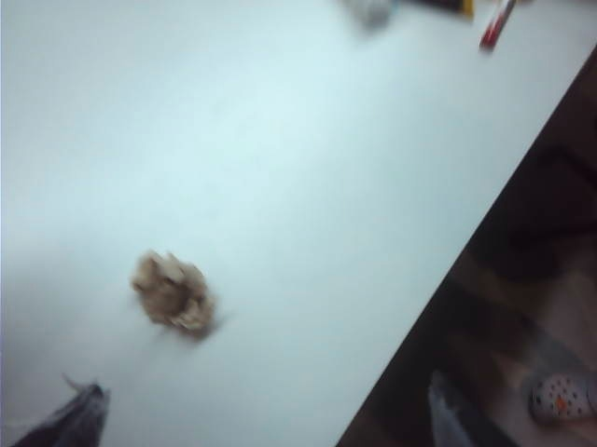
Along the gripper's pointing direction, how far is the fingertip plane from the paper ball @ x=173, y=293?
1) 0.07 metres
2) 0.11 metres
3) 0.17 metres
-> 3
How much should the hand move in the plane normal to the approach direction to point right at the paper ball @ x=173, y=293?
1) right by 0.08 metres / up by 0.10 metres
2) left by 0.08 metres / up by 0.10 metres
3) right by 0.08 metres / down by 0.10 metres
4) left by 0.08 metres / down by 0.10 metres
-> 4
